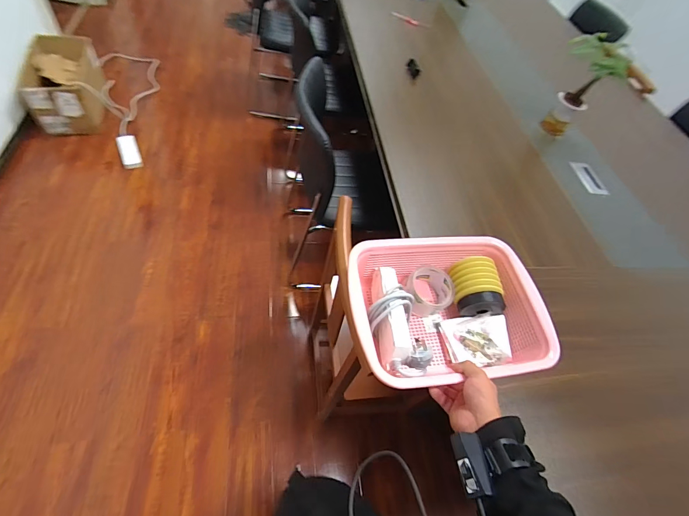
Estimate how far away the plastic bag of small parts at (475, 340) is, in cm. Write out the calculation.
Edge pixels: (443, 340), (509, 340)
Physical size: about 12.5 cm
Size in the image = 509 - 443 = 66 px
Focal length: about 350 px
Depth = focal length * physical size / size in the image = 350 * 12.5 / 66 = 66.3 cm
